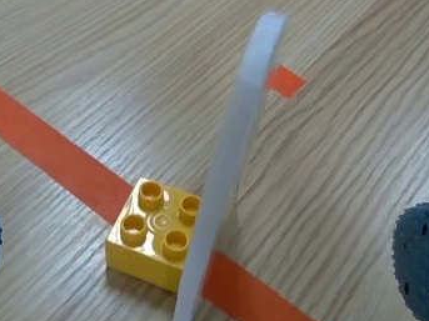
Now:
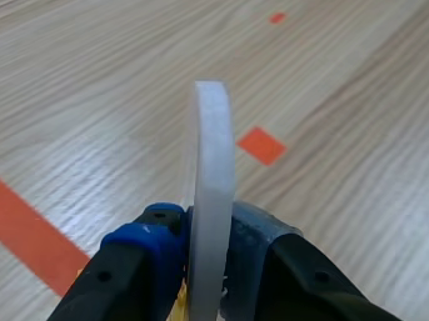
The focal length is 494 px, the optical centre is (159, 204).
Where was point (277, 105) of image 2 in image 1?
[295, 42]
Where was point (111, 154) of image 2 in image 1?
[141, 92]
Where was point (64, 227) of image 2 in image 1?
[102, 159]
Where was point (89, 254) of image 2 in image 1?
[127, 180]
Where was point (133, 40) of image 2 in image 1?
out of view
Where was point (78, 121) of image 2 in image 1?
[107, 64]
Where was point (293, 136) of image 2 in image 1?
[312, 71]
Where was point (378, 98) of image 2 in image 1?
[394, 31]
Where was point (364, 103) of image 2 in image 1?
[381, 37]
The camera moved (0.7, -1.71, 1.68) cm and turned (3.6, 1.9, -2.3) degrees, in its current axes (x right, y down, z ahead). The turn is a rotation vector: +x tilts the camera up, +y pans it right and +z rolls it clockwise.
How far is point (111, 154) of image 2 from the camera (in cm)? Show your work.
In image 1: (141, 92)
Lens distortion: small
Without the rotation = (141, 92) rotated by (-3.6, -1.9, 2.3) degrees = (129, 123)
Parallax in y = 123 - 154 = -31 px
Pixels from centre = 123 - 204 = -81 px
Depth = (focal length * move down - pixels from centre * move ahead) / parallax = (494 * (-1.71) - (-81) * 1.68) / (-31) = (-844.74 - (-136.08)) / (-31) = -708.66 / (-31) = 22.9 cm
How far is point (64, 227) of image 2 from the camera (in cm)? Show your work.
In image 1: (102, 159)
Lens distortion: small
Without the rotation = (102, 159) rotated by (-3.6, -1.9, 2.3) degrees = (87, 187)
Parallax in y = 187 - 227 = -40 px
Pixels from centre = 187 - 204 = -17 px
Depth = (focal length * move down - pixels from centre * move ahead) / parallax = (494 * (-1.71) - (-17) * 1.68) / (-40) = (-844.74 - (-28.56)) / (-40) = -816.18 / (-40) = 20.4 cm
